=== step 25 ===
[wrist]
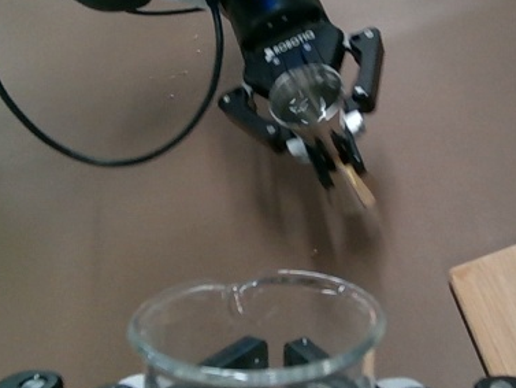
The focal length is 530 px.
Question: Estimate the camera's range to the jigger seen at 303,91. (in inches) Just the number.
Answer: 13.1

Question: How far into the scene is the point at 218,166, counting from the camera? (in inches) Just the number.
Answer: 22.4

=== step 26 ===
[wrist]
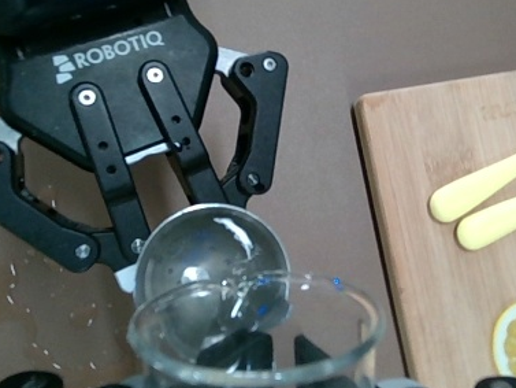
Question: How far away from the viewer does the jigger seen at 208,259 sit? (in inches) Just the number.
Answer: 8.0

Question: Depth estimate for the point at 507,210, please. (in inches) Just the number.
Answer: 13.0

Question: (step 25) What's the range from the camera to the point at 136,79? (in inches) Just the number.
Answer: 27.4

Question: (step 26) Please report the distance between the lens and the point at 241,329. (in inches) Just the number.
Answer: 6.0

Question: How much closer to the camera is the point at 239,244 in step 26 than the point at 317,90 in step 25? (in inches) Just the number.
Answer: 4.9

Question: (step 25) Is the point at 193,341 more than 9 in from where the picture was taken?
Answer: No.

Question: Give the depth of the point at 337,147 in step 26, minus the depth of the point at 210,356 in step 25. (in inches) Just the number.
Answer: 8.1

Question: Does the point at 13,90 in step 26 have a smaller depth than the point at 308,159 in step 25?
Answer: Yes.

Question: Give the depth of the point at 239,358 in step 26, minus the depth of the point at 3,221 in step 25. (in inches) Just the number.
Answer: -20.2

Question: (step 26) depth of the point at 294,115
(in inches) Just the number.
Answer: 13.9

